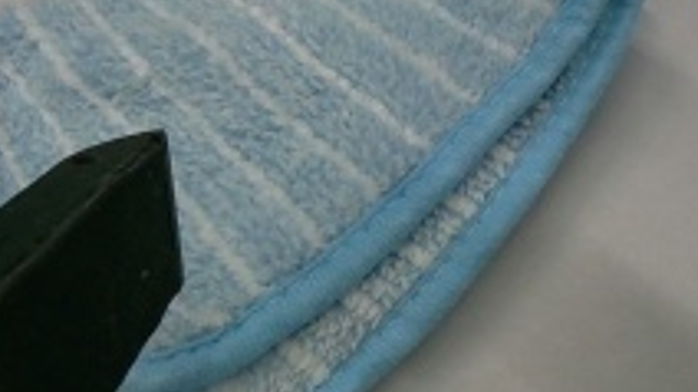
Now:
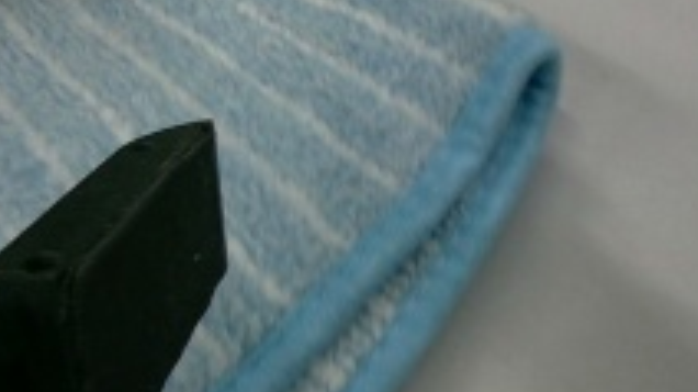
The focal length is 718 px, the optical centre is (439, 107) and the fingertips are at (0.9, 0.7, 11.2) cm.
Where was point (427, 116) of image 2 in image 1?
out of view
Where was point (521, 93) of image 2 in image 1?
out of view
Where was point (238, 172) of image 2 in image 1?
[375, 49]
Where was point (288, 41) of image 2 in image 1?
out of view
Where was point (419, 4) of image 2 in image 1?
out of view
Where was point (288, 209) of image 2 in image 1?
[421, 74]
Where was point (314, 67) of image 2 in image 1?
out of view
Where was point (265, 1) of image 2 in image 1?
out of view
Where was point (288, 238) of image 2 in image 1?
[423, 97]
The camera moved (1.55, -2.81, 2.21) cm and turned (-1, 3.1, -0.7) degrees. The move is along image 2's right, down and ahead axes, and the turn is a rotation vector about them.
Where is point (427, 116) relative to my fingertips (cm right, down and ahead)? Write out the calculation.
In image 1: out of view, so can't triangulate
Depth by eye ≈ 13.4 cm
Right of the camera = (x − centre x) × depth ÷ focal length = (427 − 439) × 13.4 ÷ 718 = -0.2 cm
Down from the camera = (y − centre y) × depth ÷ focal length = (116 − 107) × 13.4 ÷ 718 = 0.2 cm
From the fingertips = (right, down, depth) − fingertips = (-0.2, 0.2, 13.4) − (0.9, 0.7, 11.2) = (-1.1, -0.5, 2.2) cm
Between the fingers? no
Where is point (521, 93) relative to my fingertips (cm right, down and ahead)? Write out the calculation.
In image 1: out of view, so can't triangulate
Depth by eye ≈ 14.1 cm
Right of the camera = (x − centre x) × depth ÷ focal length = (521 − 439) × 14.1 ÷ 718 = 1.6 cm
Down from the camera = (y − centre y) × depth ÷ focal length = (93 − 107) × 14.1 ÷ 718 = -0.3 cm
From the fingertips = (right, down, depth) − fingertips = (1.6, -0.3, 14.1) − (0.9, 0.7, 11.2) = (0.7, -1.0, 2.9) cm
Between the fingers? no
